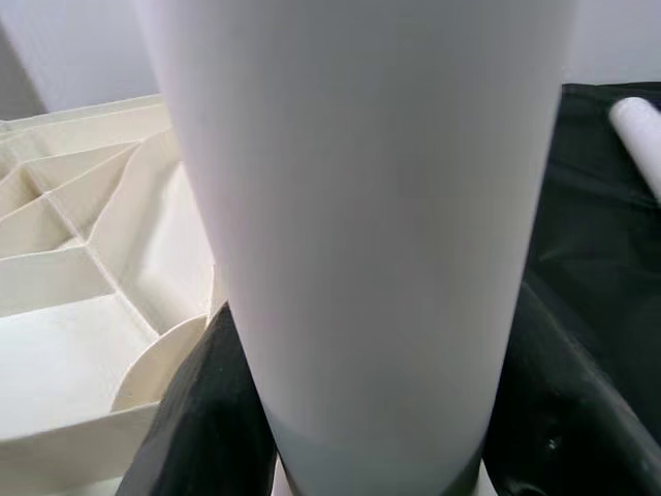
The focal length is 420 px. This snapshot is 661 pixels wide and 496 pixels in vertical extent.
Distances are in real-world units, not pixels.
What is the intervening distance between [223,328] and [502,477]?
50 mm

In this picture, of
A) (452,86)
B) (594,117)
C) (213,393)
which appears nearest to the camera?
(452,86)

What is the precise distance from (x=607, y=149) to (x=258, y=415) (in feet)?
1.501

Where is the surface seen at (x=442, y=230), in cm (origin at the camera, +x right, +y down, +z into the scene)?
(1.2, -0.1, 4.4)

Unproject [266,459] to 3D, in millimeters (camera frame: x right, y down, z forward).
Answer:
(-10, 34, 65)

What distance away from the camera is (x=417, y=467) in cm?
5.7

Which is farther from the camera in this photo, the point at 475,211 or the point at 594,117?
the point at 594,117

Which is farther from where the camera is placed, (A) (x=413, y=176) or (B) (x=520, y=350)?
(B) (x=520, y=350)

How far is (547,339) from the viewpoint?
6.2 cm

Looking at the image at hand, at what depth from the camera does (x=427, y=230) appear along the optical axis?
0.044 metres

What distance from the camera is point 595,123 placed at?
0.408 metres

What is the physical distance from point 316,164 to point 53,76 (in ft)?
2.215

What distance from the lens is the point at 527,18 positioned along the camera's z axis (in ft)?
0.119

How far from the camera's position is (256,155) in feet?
0.134

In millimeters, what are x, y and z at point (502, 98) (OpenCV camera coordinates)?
(16, -14, 39)

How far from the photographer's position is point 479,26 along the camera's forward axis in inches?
1.38

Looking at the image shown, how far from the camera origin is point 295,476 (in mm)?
64

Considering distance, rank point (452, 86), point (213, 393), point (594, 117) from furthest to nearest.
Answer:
point (594, 117)
point (213, 393)
point (452, 86)

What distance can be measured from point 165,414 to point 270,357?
0.019 metres

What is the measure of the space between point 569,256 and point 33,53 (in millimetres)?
656

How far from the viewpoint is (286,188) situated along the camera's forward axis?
42 millimetres

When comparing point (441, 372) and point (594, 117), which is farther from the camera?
point (594, 117)
